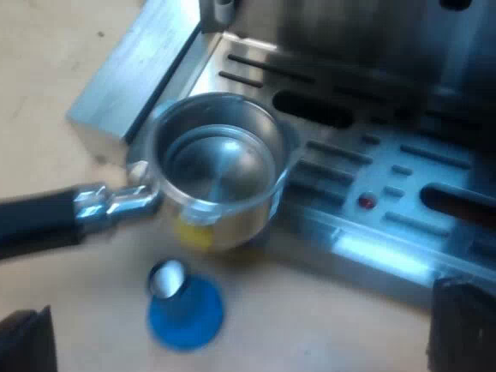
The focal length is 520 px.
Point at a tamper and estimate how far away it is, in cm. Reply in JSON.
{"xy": [186, 310], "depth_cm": 31.2}
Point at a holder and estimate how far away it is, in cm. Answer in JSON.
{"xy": [220, 171], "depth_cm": 23.3}
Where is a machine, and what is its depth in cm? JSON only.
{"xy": [376, 171], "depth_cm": 32.4}
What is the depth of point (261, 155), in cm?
23.3
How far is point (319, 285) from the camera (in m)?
0.353
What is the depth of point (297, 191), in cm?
32.4
